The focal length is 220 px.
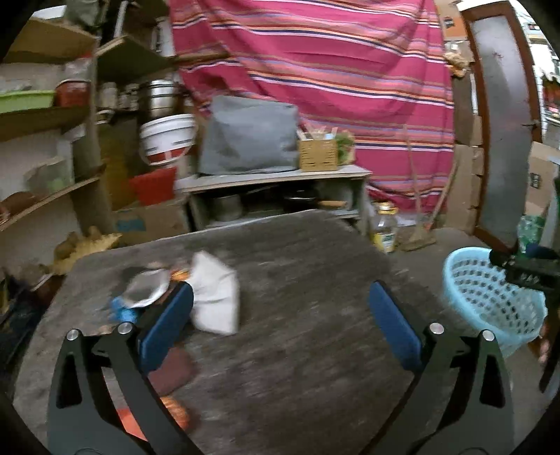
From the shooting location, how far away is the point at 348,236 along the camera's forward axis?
0.424 meters

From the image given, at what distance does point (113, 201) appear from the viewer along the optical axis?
27.95 inches

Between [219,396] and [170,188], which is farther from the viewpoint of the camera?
[170,188]

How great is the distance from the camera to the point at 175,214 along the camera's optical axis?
71.1 centimetres

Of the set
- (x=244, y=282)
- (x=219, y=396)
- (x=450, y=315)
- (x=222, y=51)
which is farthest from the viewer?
(x=222, y=51)

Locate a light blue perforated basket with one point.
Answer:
(490, 298)

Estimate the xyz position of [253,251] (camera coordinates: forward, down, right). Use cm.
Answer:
(41.7, 5.4, -5.2)

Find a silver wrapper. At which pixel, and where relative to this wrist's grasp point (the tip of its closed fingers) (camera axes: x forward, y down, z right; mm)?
(147,287), offset (114, 52, -179)

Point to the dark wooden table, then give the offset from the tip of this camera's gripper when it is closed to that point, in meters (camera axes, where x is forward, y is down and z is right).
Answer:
(298,350), offset (0.077, 0.105, 0.020)

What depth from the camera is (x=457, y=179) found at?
1.244 meters

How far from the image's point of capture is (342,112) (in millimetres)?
1065

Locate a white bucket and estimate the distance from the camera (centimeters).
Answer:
[168, 140], 86.4 centimeters

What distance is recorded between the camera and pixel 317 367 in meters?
0.184

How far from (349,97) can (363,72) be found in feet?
0.663

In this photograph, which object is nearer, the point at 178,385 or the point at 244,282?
the point at 178,385

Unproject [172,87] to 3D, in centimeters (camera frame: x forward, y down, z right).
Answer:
(80.8, -66.2, -52.8)

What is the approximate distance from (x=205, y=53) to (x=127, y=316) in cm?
129.6

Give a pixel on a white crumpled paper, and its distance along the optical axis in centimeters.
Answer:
[215, 298], 24.9 centimeters

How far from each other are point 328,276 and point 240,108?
79.6cm

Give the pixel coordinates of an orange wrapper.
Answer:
(175, 408)

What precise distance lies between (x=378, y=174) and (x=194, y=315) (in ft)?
4.244

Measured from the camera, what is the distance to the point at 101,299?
281mm

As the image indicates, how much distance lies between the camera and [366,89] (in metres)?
1.020
